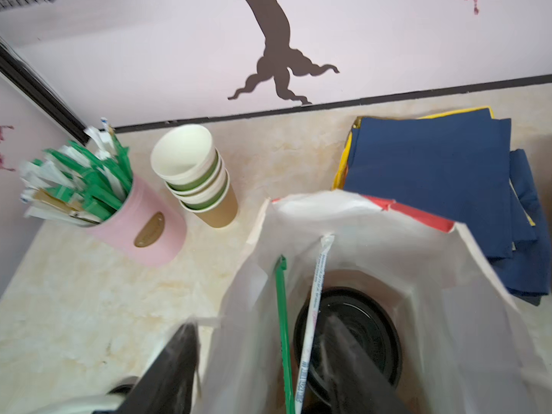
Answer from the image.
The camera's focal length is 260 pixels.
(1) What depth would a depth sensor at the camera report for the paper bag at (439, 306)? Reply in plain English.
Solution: About 17.6 centimeters.
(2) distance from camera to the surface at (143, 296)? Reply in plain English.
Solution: Estimated at 43.6 centimeters.
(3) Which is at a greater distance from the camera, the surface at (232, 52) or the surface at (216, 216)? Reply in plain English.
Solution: The surface at (232, 52), by depth.
